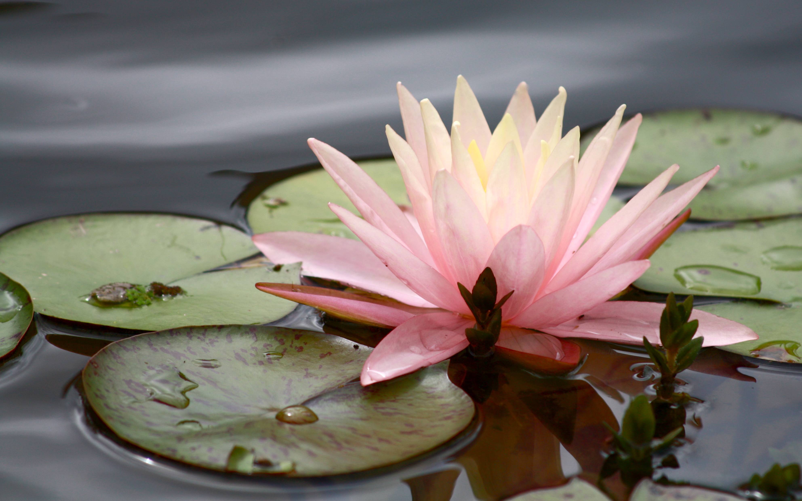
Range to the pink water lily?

237 millimetres

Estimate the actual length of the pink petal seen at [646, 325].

65 millimetres

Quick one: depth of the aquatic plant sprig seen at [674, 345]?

228 millimetres

